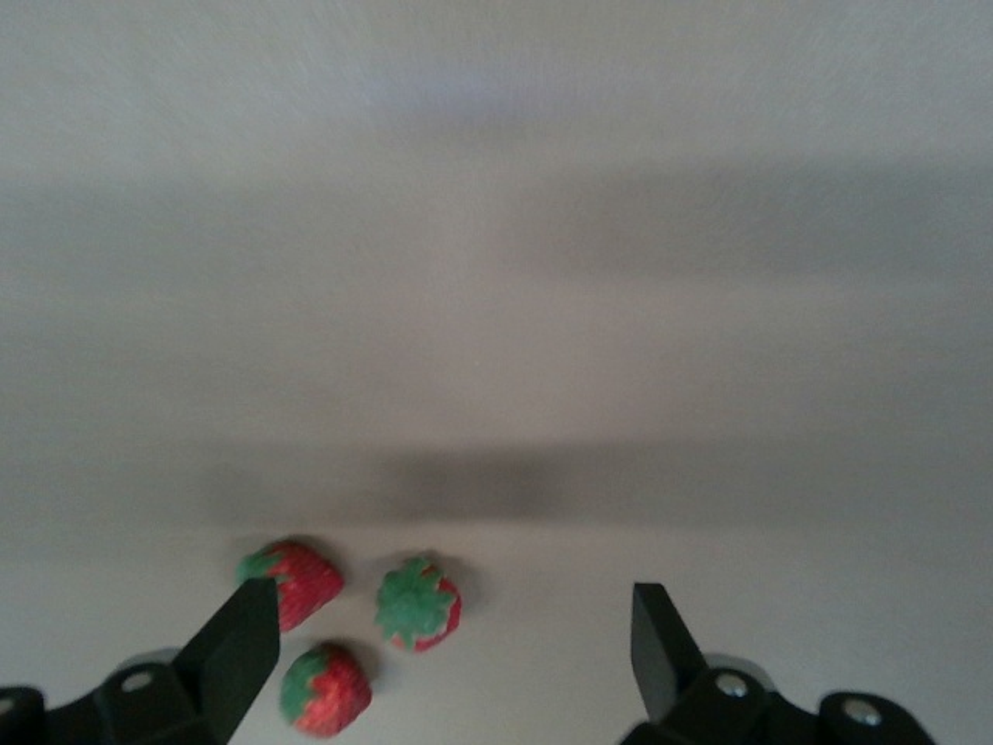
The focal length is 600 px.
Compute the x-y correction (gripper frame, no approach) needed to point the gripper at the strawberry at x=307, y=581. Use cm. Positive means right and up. -5.9, -2.1
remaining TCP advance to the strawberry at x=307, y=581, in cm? 5.2
